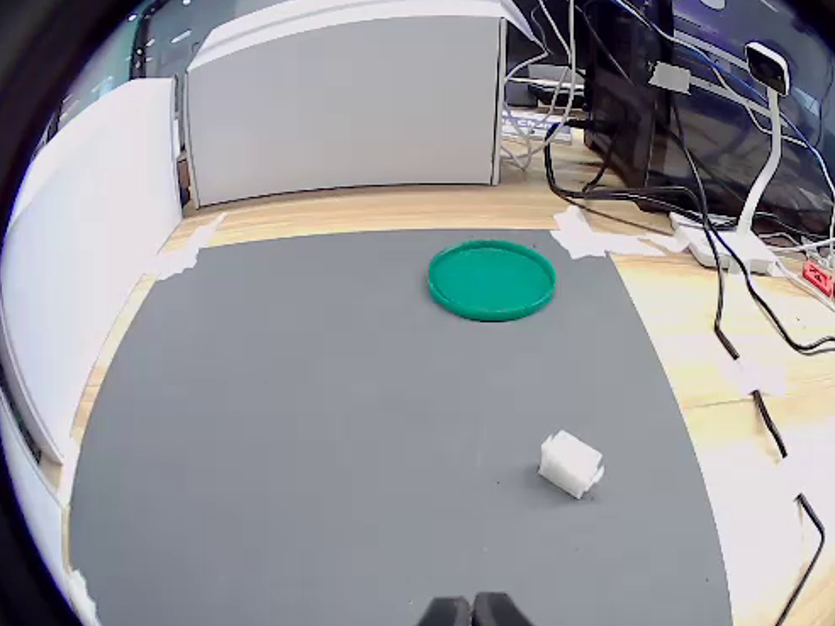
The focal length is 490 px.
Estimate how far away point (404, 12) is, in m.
0.318
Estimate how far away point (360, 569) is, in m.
0.177
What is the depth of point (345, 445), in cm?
22.6
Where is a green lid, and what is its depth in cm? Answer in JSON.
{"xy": [491, 280], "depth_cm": 32.3}
